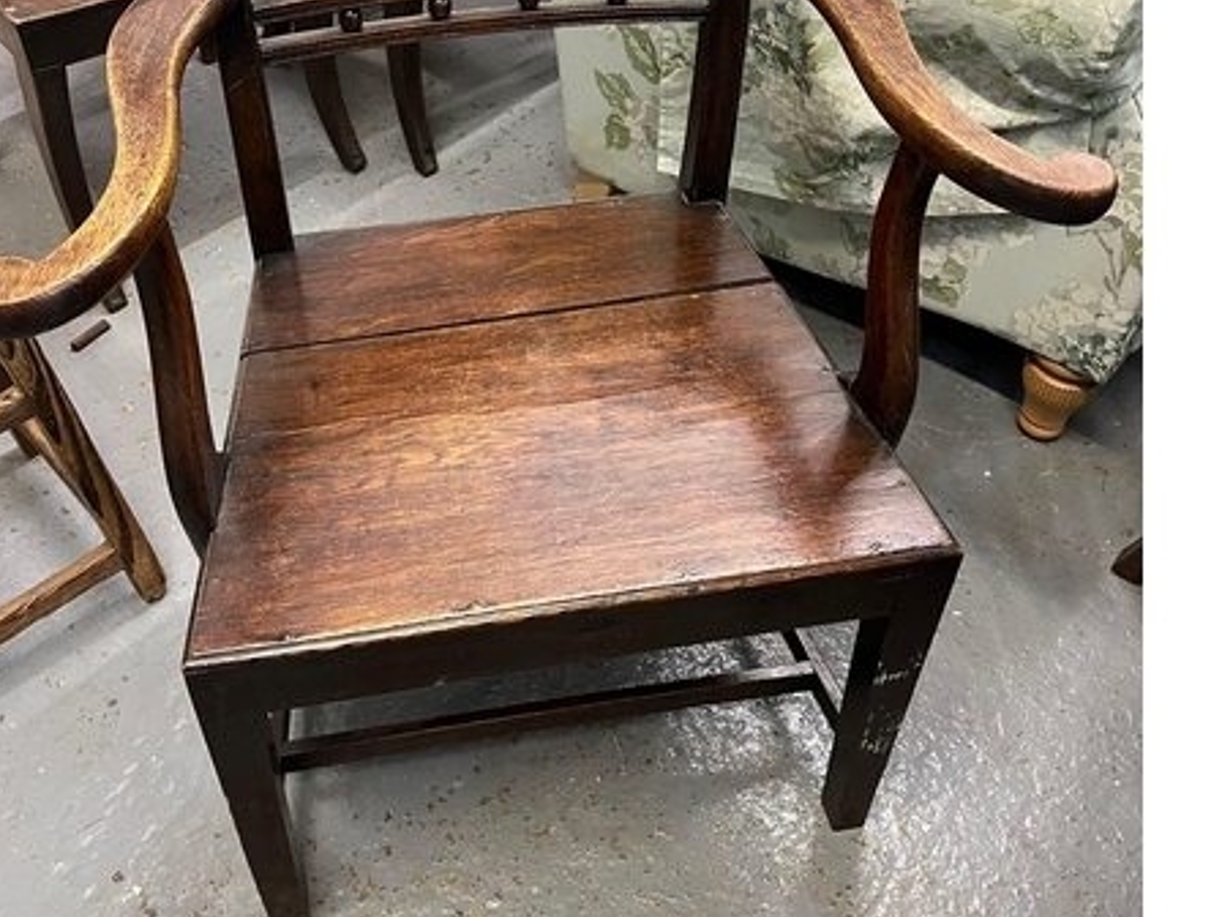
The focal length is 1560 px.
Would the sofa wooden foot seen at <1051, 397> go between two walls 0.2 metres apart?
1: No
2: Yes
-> 2
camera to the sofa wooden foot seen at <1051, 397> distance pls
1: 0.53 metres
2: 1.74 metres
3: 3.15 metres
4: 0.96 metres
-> 2
